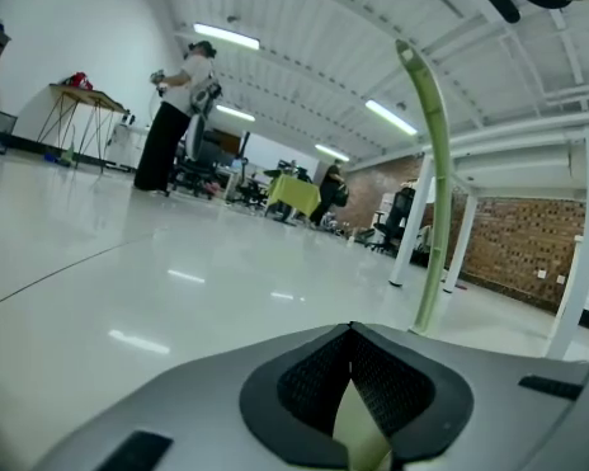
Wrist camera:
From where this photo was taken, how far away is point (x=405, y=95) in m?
2.6 meters
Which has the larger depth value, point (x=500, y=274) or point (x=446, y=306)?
point (x=500, y=274)
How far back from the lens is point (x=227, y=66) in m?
3.5 meters
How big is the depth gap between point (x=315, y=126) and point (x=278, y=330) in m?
4.8 meters
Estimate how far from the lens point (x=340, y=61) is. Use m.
2.5 meters
